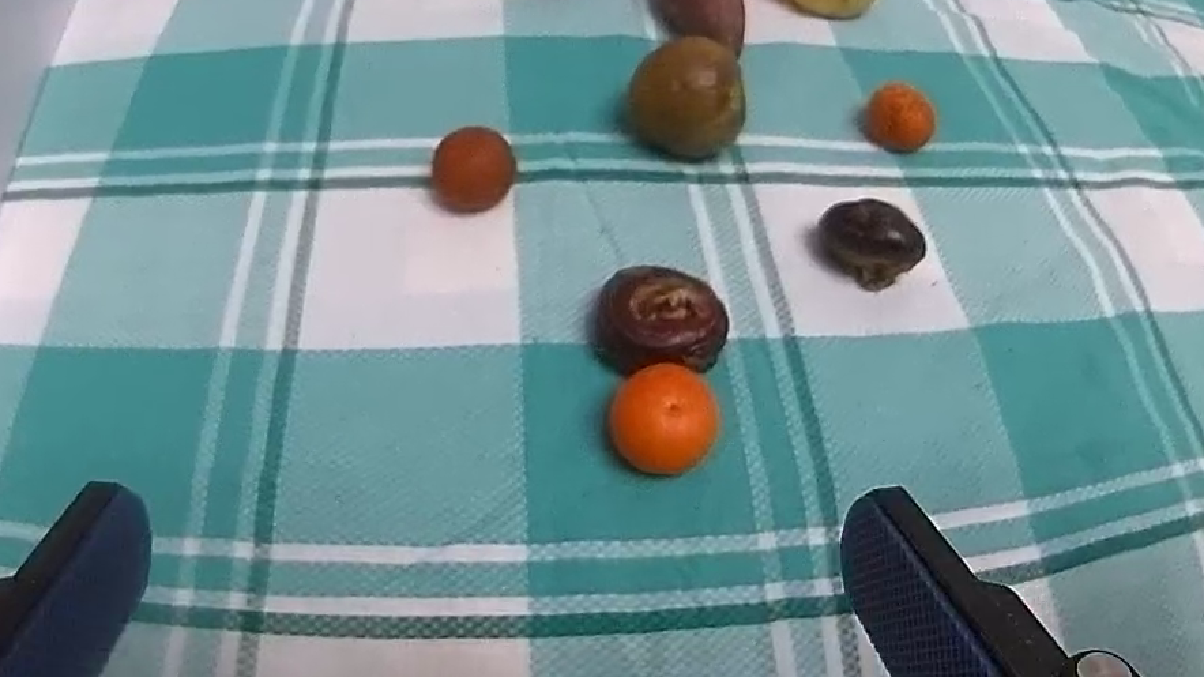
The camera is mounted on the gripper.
Question: Which side of the green-brown fruit seen at [687, 90] would I tap, left or right as seen in the image, to move it farther from the dark brown round fruit seen at [474, 165]?
Answer: left

Question: If the arm must approach the green-brown fruit seen at [687, 90] from the side without crossing over the dark brown round fruit seen at [474, 165] in the image, should it come from the left or right?
Answer: right

